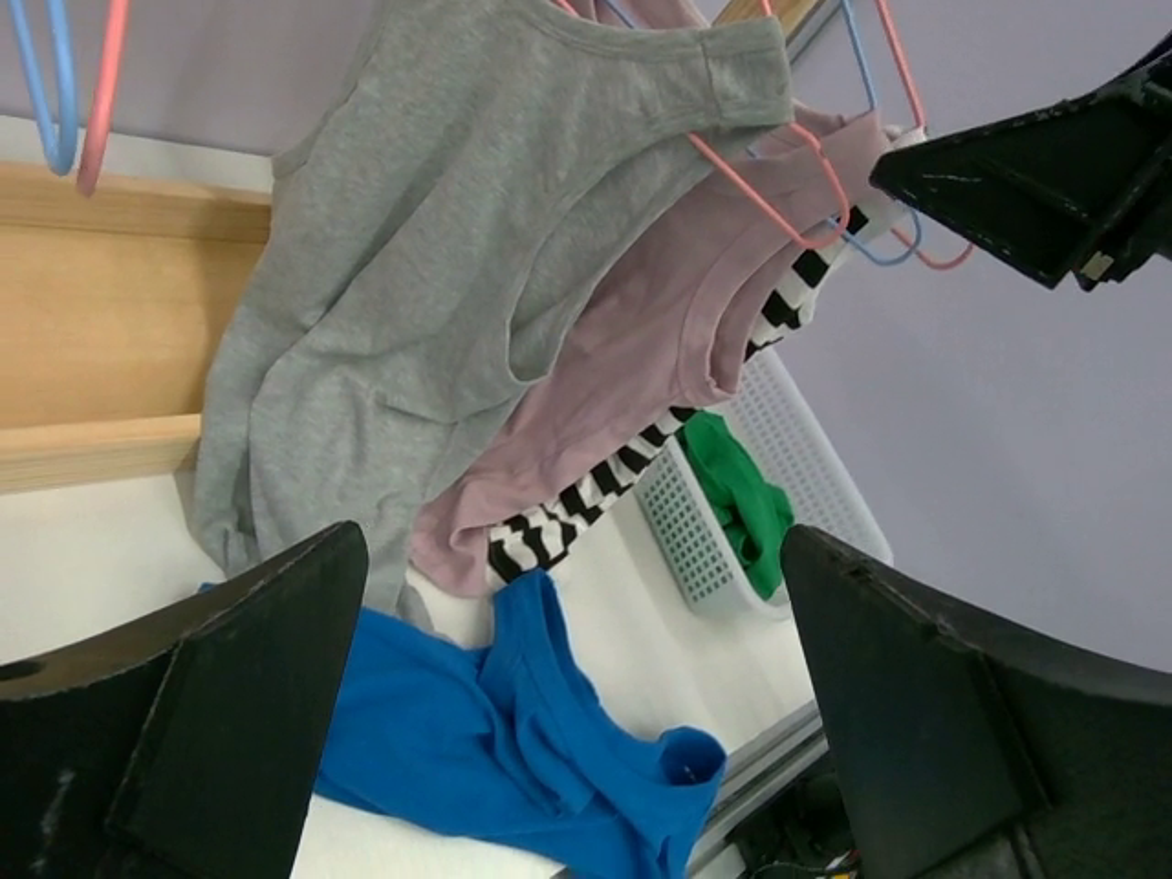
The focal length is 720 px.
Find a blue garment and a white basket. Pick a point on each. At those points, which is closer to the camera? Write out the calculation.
Blue garment: pixel (489, 742), depth: about 48.3 cm
White basket: pixel (775, 425), depth: about 85.8 cm
Depths: 48.3 < 85.8
Closer: blue garment
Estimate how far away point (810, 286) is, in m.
0.500
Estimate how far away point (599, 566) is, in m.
0.676
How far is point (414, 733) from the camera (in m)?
0.451
